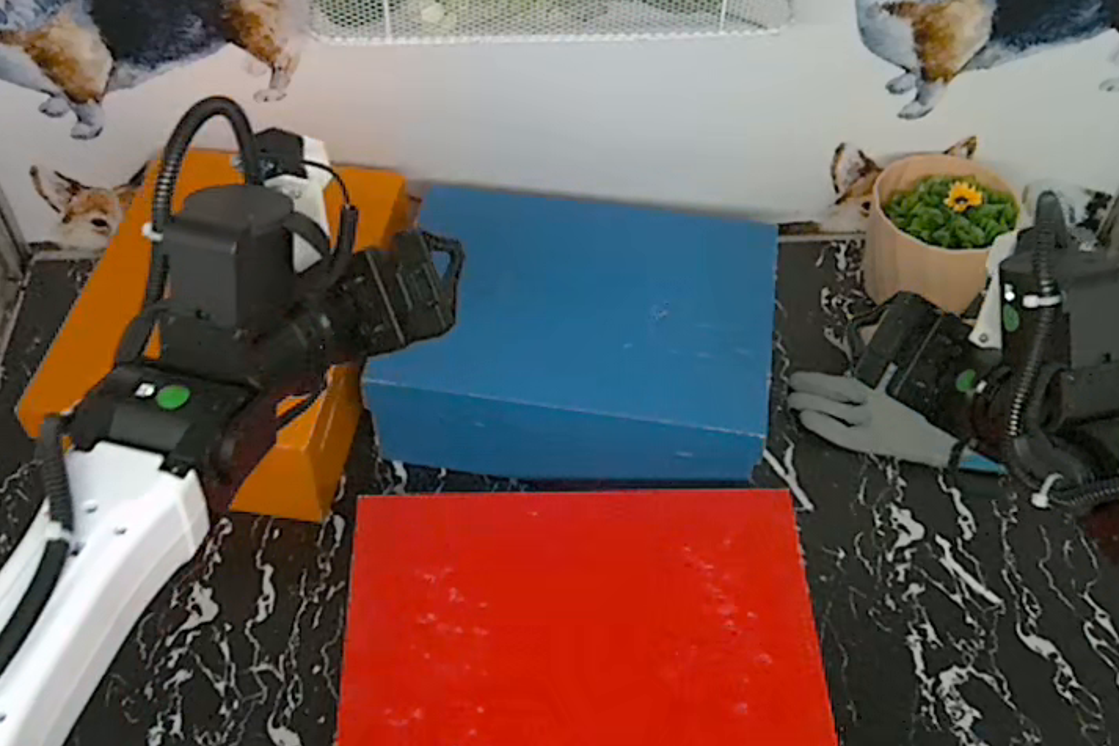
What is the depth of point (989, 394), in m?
0.700
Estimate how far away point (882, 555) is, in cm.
100.0
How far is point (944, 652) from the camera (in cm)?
94.7
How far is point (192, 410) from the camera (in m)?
0.566
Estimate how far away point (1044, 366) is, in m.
0.628
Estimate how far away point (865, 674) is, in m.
0.937
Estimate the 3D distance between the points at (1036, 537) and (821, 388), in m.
0.224
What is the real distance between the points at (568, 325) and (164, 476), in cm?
53.6
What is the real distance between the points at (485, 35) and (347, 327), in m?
0.339
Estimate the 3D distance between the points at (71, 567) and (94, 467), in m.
0.059
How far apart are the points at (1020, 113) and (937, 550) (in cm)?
45.7
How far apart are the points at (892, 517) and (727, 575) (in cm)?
24.2
